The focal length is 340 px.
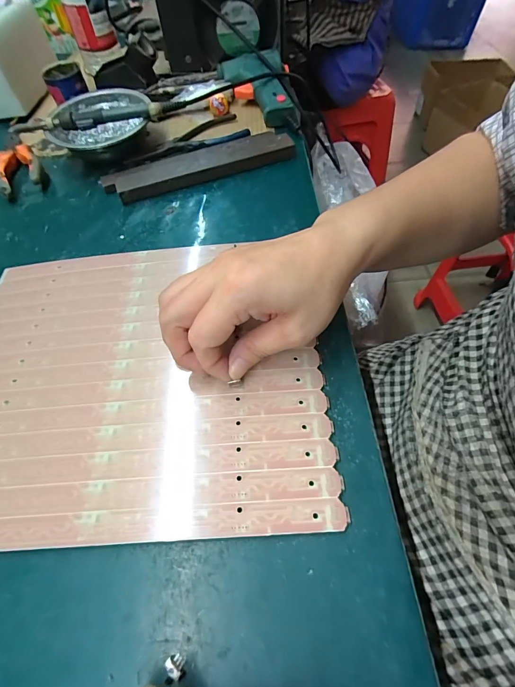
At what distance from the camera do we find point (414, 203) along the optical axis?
0.24 metres

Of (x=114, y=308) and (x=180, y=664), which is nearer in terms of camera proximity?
(x=180, y=664)

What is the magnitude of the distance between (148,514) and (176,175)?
34.0 cm

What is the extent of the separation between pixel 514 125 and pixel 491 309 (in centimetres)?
13.4

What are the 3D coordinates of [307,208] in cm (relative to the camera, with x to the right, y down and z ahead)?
(5.2, -13.9, 35.5)

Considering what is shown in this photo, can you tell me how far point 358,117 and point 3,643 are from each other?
141.7cm

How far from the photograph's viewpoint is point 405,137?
6.339 ft

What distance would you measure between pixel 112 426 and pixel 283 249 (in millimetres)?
160

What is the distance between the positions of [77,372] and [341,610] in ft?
0.74

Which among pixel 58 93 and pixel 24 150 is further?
pixel 58 93

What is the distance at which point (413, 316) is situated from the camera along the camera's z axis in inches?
41.85

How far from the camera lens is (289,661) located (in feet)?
0.54

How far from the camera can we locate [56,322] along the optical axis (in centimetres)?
28.5

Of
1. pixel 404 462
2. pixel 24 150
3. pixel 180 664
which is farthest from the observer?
pixel 24 150

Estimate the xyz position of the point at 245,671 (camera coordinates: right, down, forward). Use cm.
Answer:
(-0.6, 15.5, 16.3)

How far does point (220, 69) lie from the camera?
1.562 feet

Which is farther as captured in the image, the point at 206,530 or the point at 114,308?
the point at 114,308

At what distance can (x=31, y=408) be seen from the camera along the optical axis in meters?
0.24

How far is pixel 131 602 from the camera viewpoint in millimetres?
183

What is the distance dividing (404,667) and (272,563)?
0.241ft

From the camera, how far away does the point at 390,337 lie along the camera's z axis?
3.559 ft

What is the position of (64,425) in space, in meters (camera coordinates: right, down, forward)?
(-0.131, 0.056, 0.233)

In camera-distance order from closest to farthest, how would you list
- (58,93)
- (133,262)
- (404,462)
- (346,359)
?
(346,359), (404,462), (133,262), (58,93)
